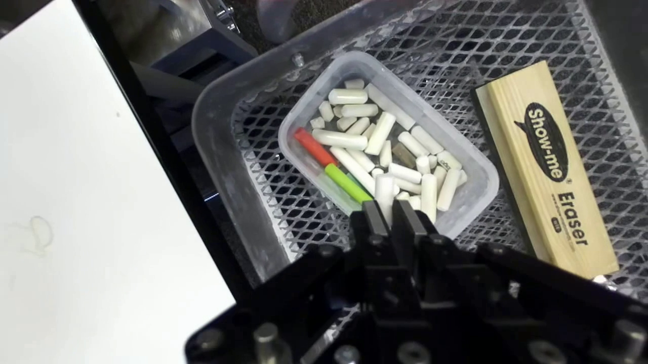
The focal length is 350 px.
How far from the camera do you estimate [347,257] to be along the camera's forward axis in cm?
12.2

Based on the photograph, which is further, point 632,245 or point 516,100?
point 632,245

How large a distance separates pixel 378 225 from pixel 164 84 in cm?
50.4

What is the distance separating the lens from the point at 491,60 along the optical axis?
0.876ft

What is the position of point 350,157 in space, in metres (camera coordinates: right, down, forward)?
(0.025, -0.019, 0.269)

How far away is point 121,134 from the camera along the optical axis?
0.216 m

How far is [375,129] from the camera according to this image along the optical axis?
0.264 metres

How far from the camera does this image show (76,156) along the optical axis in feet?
0.731

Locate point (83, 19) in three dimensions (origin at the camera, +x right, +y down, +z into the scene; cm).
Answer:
(-14.3, -9.9, 21.1)

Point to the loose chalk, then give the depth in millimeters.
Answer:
(348, 96), 259 millimeters

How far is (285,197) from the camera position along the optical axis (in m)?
0.294

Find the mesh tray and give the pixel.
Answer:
[230, 171]

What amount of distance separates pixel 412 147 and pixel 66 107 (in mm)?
237

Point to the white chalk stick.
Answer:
(385, 192)

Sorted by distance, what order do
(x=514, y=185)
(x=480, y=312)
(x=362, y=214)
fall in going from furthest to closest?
1. (x=514, y=185)
2. (x=362, y=214)
3. (x=480, y=312)

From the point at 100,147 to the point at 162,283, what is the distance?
0.096 m

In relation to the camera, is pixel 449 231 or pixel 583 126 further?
pixel 583 126

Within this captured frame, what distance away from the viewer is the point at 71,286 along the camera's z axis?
23.6 centimetres

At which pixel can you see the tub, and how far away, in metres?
[479, 177], 0.246 metres

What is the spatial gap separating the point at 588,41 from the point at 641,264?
17.3cm

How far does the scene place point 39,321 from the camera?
244mm

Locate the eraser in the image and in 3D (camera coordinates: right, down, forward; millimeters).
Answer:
(552,177), at (157, -3, 233)

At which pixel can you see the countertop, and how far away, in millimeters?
[86,202], 226 millimeters
